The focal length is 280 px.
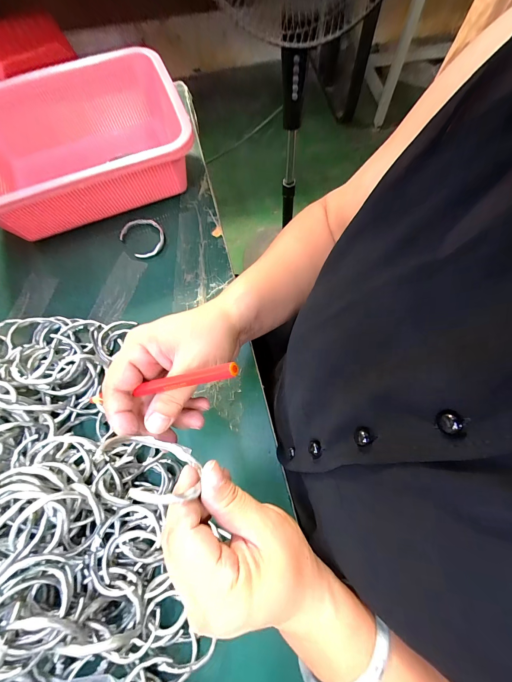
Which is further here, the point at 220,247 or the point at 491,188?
the point at 220,247

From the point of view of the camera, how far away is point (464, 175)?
0.471ft

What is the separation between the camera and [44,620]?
0.665ft

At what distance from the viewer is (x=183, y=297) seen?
381mm

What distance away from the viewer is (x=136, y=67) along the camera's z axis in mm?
410

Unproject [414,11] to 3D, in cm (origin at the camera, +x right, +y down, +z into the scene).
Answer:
(91.3, -187.1, 165.5)

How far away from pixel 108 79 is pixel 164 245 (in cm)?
26.4

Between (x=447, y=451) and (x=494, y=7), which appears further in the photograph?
(x=494, y=7)

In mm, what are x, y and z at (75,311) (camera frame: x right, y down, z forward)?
(-234, -35, 378)

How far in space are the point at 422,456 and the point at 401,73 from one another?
96.76 inches

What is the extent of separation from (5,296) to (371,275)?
465mm

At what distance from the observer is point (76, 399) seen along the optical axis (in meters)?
0.329

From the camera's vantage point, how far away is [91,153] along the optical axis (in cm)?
47.3

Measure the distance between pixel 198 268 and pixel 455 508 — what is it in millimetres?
370

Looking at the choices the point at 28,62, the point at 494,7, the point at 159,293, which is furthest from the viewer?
the point at 28,62

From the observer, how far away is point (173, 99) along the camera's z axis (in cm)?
37.4

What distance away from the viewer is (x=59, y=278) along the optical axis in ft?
1.319

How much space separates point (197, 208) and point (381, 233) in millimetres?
330

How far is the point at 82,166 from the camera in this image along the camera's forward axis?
1.542ft

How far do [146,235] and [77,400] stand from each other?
9.52 inches

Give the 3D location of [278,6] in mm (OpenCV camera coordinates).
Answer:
(35, -474, 424)

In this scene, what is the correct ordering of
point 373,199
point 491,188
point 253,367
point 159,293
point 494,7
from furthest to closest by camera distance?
point 494,7 > point 159,293 > point 253,367 > point 373,199 > point 491,188

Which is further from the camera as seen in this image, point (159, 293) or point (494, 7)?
point (494, 7)
